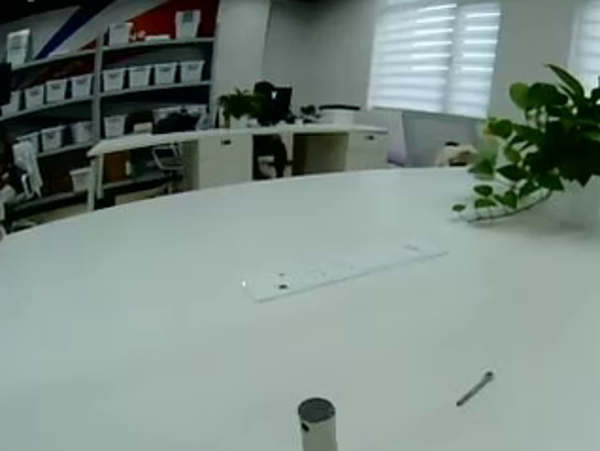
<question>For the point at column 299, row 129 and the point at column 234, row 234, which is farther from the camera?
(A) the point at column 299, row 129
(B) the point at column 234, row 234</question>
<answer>A</answer>
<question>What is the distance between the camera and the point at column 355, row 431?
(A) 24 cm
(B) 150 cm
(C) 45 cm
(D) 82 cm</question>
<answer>A</answer>
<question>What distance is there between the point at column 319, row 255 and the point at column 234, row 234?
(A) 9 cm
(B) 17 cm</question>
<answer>B</answer>
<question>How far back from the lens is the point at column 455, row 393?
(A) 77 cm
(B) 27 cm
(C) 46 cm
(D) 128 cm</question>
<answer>B</answer>
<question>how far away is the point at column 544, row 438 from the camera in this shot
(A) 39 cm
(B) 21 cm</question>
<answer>B</answer>
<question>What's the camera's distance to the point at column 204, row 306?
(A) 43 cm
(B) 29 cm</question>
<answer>A</answer>
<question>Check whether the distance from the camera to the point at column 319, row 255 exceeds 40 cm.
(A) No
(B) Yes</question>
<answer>B</answer>
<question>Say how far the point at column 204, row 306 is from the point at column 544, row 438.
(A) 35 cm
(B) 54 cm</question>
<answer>A</answer>
